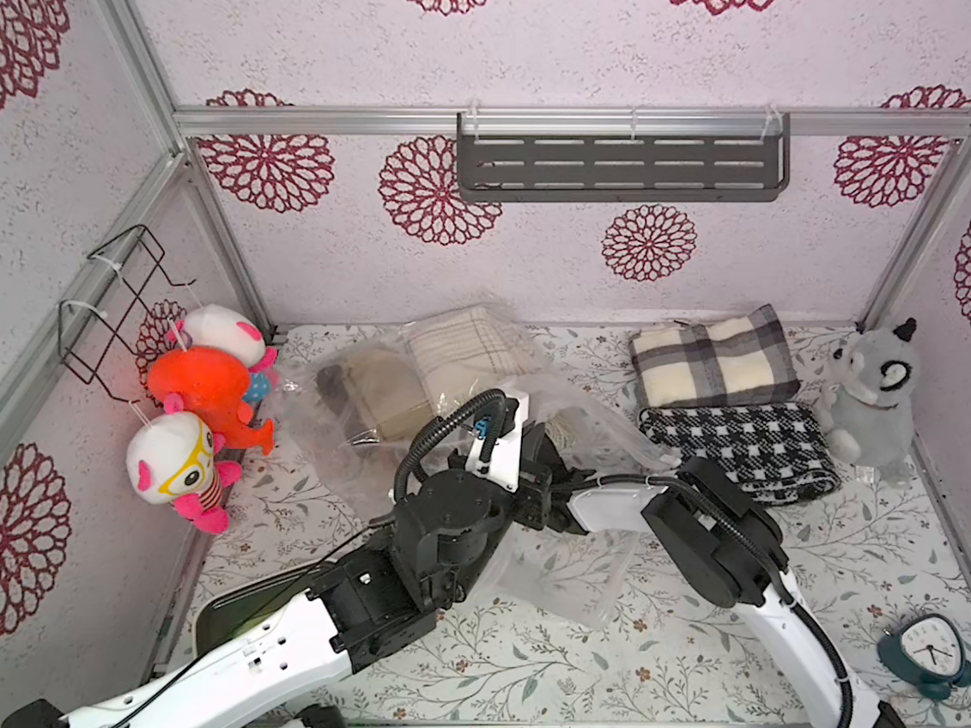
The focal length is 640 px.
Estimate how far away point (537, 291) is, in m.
1.225
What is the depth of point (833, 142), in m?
0.995
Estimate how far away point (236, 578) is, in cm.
91.9
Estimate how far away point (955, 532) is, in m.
1.015
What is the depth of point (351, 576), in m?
0.513
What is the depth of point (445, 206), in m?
1.079
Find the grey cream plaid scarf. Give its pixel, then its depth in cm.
(746, 356), 110.1 cm
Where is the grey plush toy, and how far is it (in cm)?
(864, 407), 96.2 cm
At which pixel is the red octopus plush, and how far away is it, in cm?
(212, 386), 89.6 cm
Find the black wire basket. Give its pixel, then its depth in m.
(100, 323), 0.766 m
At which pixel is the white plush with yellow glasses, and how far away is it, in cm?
(174, 459), 81.4 cm
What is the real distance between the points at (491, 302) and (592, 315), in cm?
20.3
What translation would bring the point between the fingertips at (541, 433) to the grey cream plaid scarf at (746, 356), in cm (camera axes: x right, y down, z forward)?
35.4, -10.3, 41.8
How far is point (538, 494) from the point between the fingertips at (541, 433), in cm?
11.3
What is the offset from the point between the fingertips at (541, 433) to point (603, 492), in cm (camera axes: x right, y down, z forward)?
7.4, 7.4, 7.0
